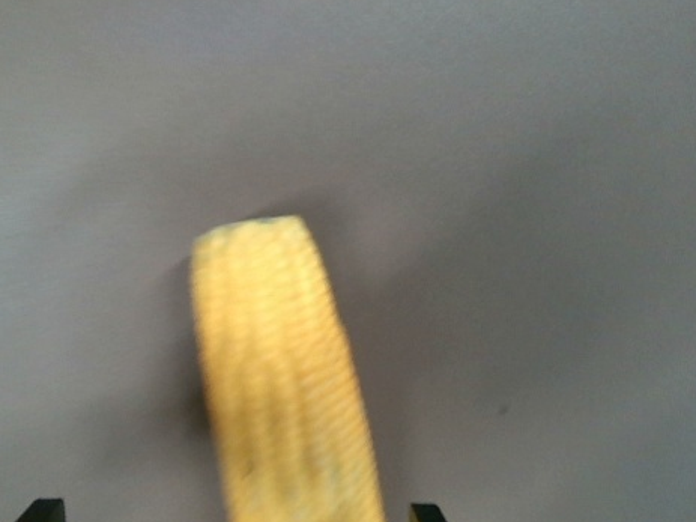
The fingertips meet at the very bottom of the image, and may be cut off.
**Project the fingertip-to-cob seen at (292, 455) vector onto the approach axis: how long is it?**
13 mm

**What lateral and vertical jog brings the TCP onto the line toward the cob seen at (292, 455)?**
right 15 mm / up 13 mm

